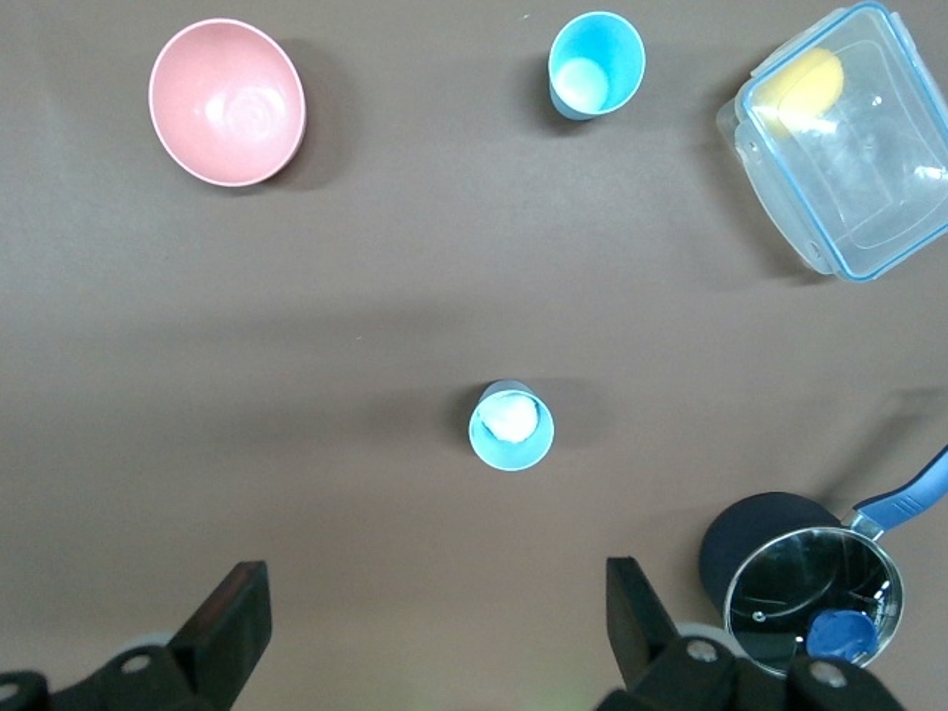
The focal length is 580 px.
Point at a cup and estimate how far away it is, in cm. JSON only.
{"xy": [597, 52], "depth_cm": 51.4}
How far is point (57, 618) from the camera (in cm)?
66.2
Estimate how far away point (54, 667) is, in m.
0.675
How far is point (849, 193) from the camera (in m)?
0.512
